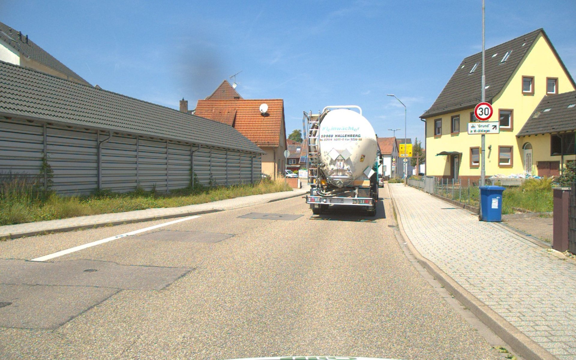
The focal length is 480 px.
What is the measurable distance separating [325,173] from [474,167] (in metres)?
27.9

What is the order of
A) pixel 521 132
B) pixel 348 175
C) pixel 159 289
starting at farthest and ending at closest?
1. pixel 521 132
2. pixel 348 175
3. pixel 159 289

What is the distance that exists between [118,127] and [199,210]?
172 inches

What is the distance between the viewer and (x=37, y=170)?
14.8 meters

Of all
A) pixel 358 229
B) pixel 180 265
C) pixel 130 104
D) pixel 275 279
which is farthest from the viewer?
pixel 130 104

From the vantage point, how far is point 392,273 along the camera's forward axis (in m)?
8.08

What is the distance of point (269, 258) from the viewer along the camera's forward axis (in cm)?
910

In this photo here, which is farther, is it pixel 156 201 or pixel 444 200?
pixel 444 200

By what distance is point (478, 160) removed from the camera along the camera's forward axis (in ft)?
132

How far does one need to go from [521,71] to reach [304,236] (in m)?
33.7

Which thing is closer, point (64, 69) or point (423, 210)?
point (423, 210)

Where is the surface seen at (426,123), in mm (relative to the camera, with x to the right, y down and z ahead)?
(13322, -5075, 48401)

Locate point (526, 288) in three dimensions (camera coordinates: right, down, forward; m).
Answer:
(3.10, 1.40, 6.43)

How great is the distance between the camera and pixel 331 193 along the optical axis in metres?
16.8

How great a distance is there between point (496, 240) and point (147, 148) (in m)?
15.3

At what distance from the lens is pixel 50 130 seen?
15397mm

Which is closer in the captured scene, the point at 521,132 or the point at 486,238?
the point at 486,238

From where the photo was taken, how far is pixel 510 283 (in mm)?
6734

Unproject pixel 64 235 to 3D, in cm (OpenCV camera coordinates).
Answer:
(-544, 132, 1151)

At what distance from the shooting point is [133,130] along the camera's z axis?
780 inches

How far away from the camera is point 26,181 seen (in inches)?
540

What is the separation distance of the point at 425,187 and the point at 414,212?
19814 mm

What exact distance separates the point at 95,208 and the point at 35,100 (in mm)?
3910
